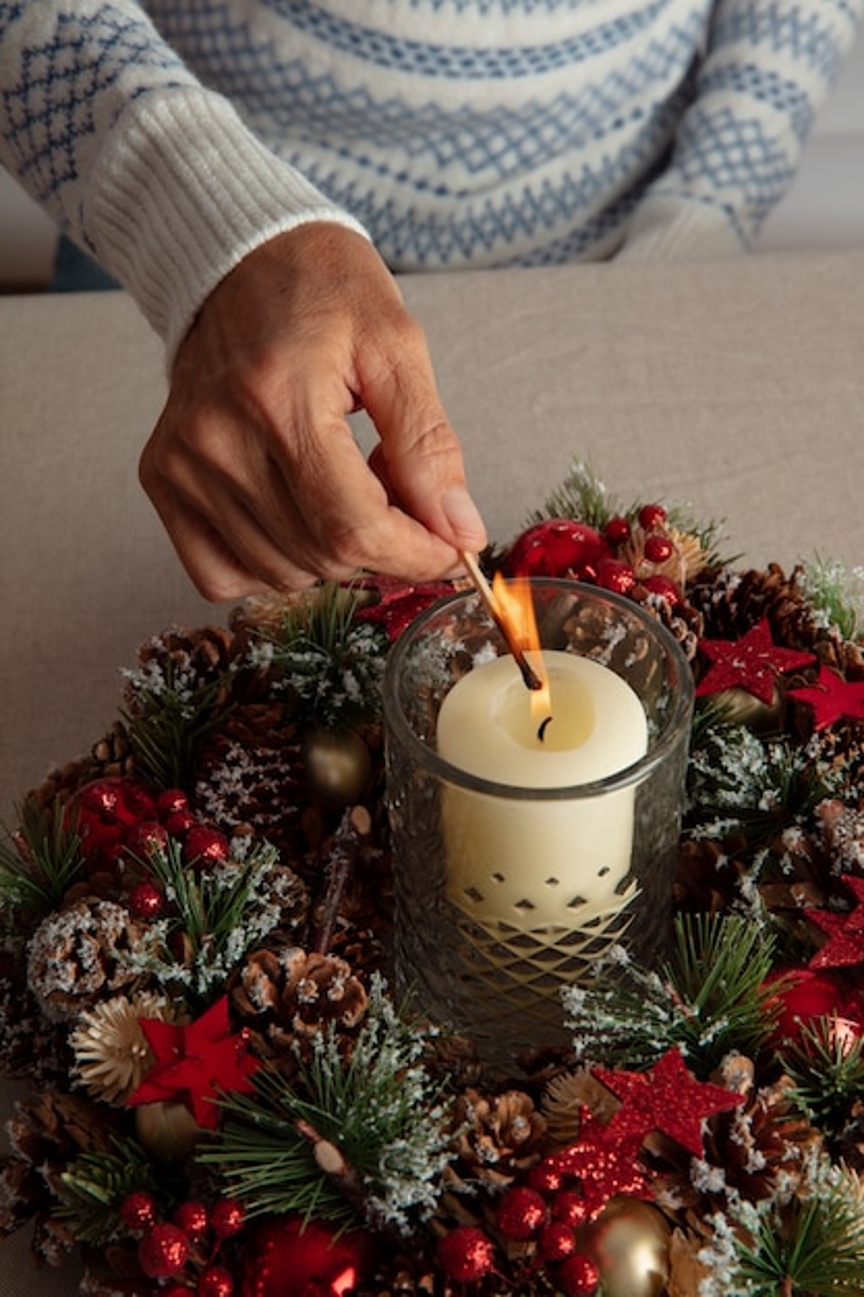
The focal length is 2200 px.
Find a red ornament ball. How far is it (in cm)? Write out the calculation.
Pixel: (556, 550)
Edge pixels: (506, 558), (606, 543)
Size in pixels = sqrt((606 - 506)**2 + (558 - 543)**2) = 101 px
Actual size ~ 3.9 cm
Depth = focal length * actual size / size in pixels = 2200 * 3.9 / 101 = 85.0 cm
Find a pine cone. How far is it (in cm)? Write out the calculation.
Pixel: (738, 1148)
Edge pixels: (661, 1202), (792, 1103)
Size in pixels = sqrt((792 - 661)**2 + (1202 - 1103)**2) = 164 px
Actual size ~ 5.1 cm
Depth = focal length * actual size / size in pixels = 2200 * 5.1 / 164 = 68.4 cm
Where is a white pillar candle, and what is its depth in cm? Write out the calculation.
Pixel: (527, 829)
Edge pixels: (531, 929), (548, 651)
Size in pixels = sqrt((548 - 531)**2 + (929 - 651)**2) = 279 px
Actual size ~ 9.1 cm
Depth = focal length * actual size / size in pixels = 2200 * 9.1 / 279 = 71.8 cm
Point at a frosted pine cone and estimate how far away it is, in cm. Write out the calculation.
Pixel: (81, 956)
Edge pixels: (38, 999), (127, 910)
Size in pixels = sqrt((127 - 38)**2 + (999 - 910)**2) = 126 px
Actual size ~ 4.2 cm
Depth = focal length * actual size / size in pixels = 2200 * 4.2 / 126 = 73.3 cm
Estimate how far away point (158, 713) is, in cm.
83.2
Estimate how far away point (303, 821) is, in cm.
81.1
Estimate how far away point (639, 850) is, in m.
0.733
